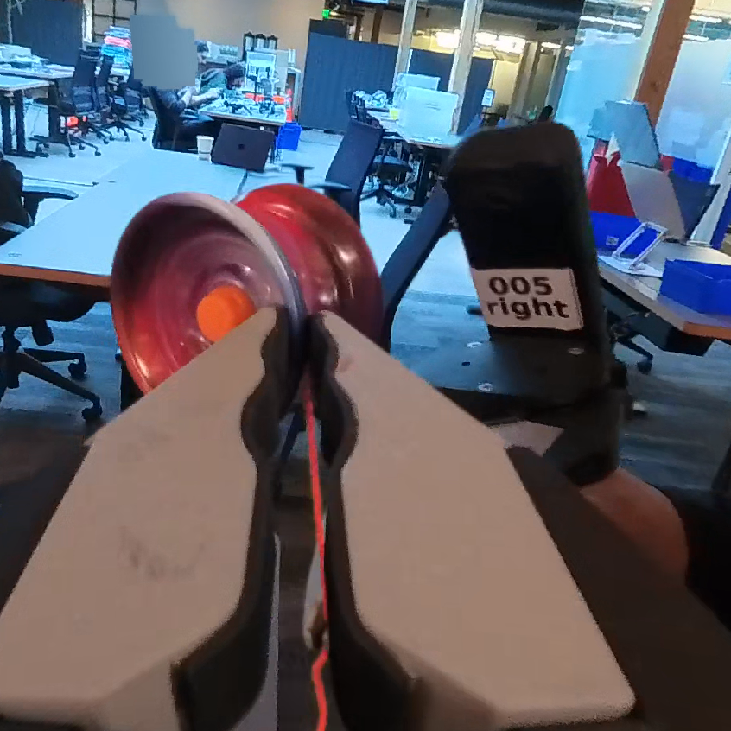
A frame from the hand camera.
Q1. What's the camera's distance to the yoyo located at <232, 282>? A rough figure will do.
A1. 15 cm from the camera.

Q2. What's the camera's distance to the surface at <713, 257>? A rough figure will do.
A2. 298 cm from the camera.

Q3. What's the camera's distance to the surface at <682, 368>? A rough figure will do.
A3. 400 cm from the camera.

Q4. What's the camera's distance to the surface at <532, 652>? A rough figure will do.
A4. 7 cm from the camera.

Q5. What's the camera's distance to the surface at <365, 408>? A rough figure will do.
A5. 10 cm from the camera.

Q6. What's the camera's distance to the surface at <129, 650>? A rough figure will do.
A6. 7 cm from the camera.

